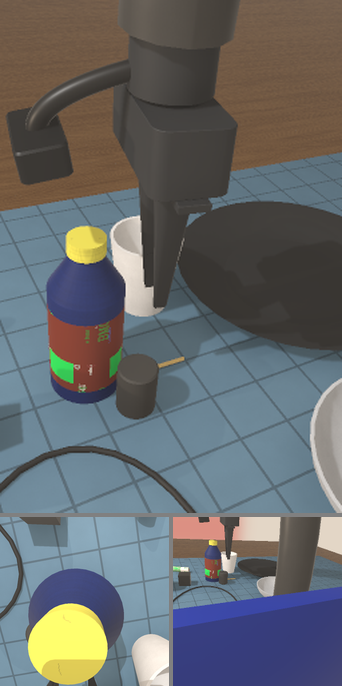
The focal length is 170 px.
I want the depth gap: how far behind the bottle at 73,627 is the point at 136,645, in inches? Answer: By about 5.8 inches.
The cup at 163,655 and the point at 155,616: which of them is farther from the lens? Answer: The point at 155,616 is the more distant one.
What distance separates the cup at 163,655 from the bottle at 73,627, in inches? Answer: approx 4.8 inches
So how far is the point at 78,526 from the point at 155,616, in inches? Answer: Looks like 5.7 inches.
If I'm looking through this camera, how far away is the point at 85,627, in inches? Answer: It's 2.4 inches away.
